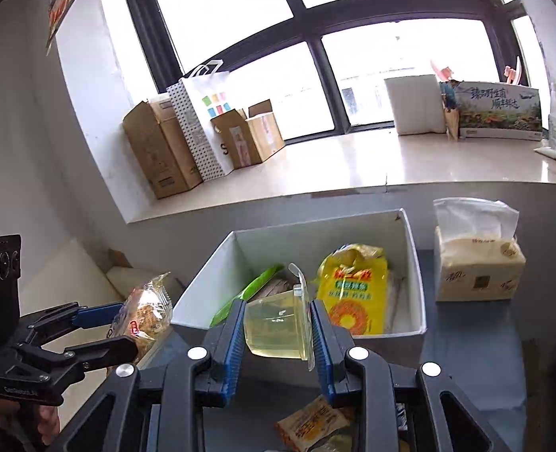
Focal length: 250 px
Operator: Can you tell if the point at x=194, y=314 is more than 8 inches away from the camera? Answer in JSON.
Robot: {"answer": true}
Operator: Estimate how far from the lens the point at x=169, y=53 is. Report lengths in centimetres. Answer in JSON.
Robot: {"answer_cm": 94.1}
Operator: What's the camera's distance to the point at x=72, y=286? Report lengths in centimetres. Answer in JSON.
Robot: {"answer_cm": 89.7}
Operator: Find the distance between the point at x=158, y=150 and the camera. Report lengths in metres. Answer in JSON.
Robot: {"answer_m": 0.806}
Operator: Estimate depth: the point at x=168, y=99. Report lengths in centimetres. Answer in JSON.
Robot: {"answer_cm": 76.0}
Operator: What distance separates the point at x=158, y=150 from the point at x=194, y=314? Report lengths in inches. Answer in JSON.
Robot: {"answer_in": 28.3}
